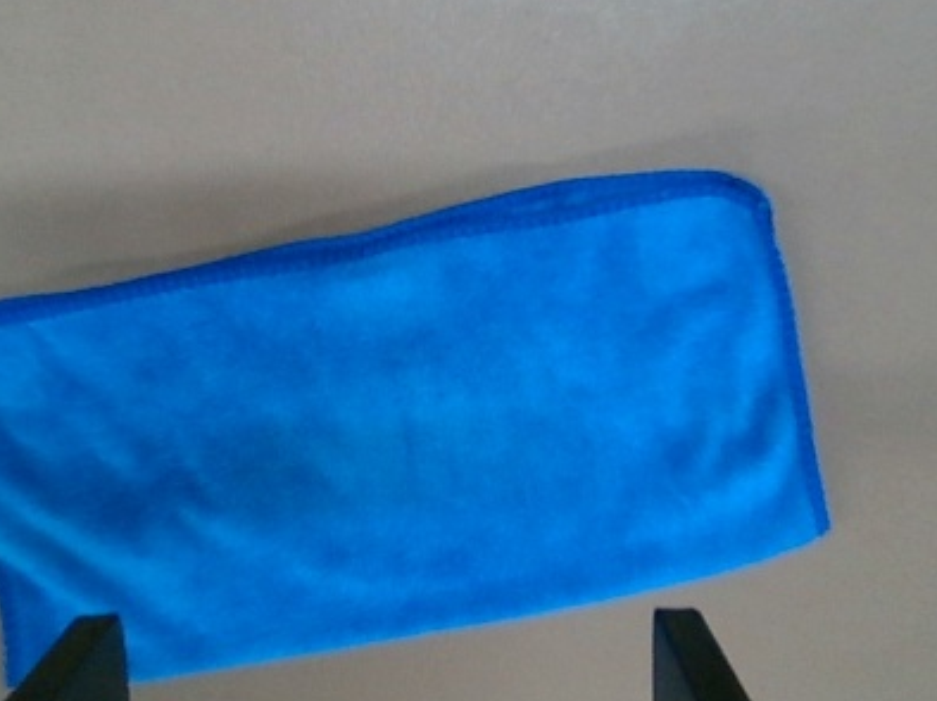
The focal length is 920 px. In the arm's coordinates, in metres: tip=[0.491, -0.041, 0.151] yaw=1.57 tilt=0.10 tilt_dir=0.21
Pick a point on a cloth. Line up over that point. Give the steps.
Cloth: pixel (510, 405)
Spot straight below the gripper: (404, 383)
Offset right in the image ≈ 0.035 m
Offset up in the image ≈ -0.008 m
Image right, in the arm's axes = (cos(yaw), sin(yaw)) = (cos(1.57), sin(1.57)) = (0.001, 1.000)
Image up, in the arm's axes = (-sin(yaw), cos(yaw)) = (-1.000, 0.001)
Move = offset right × image right + offset up × image up = 0.035 × (0.001, 1.000) + (-0.008) × (-1.000, 0.001) = (0.008, 0.035) m
New position = tip + move = (0.491, -0.041) + (0.008, 0.035) = (0.499, -0.006) m
Distance to move = √(0.008² + 0.035²) = 0.036 m
Already lined up (within 0.02 m)? 0.036 ≥ 0.02, so no
